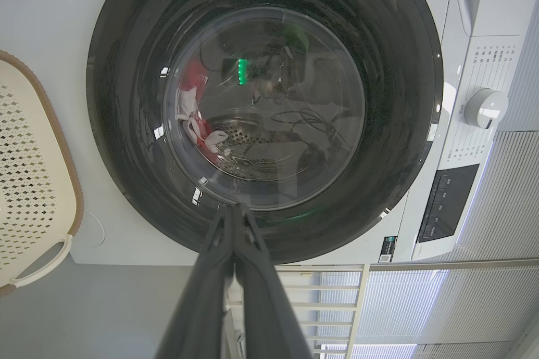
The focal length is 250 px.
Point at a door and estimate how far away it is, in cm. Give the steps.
Position in the image: (126, 115)
Opposite edges: (91, 124), (432, 124)
Size in the image = 432 - 91 = 341 px
Actual size ≈ 42.9 cm
Distance = focal length · actual size / size in the image = 250 · 42.9 / 341 = 31.5 cm
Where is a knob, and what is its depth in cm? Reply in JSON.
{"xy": [485, 108], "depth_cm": 32.1}
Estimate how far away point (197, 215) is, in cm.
38.9
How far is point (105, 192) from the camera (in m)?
0.433
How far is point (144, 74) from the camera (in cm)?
31.4
